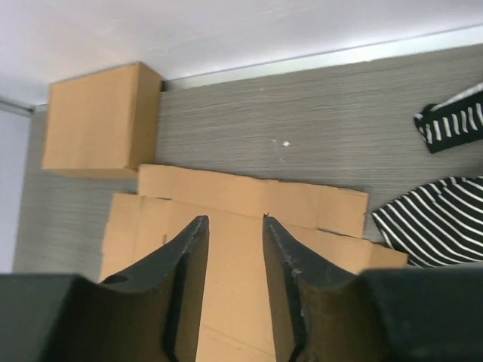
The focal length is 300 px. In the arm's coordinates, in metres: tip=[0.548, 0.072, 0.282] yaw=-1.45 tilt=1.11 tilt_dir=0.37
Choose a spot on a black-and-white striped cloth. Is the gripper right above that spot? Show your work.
Black-and-white striped cloth: pixel (433, 224)
Going straight down, the gripper lands at: (328, 229)
Gap right in the picture ~ 0.114 m
Gap up in the picture ~ 0.003 m
Picture right, in the arm's axes = (cos(yaw), sin(yaw)) = (cos(-1.45), sin(-1.45)) = (0.121, -0.993)
Picture up, in the arm's axes = (-sin(yaw), cos(yaw)) = (0.993, 0.121)
Move = gap right * picture right + gap up * picture up = 0.114 * (0.121, -0.993) + 0.003 * (0.993, 0.121) = (0.017, -0.113) m
New position = tip + move = (0.548, 0.072) + (0.017, -0.113) = (0.565, -0.041) m
Length of the move = sqrt(0.017**2 + (-0.113)**2) = 0.114 m
Lined up (within 0.02 m)? 0.114 >= 0.02, so no
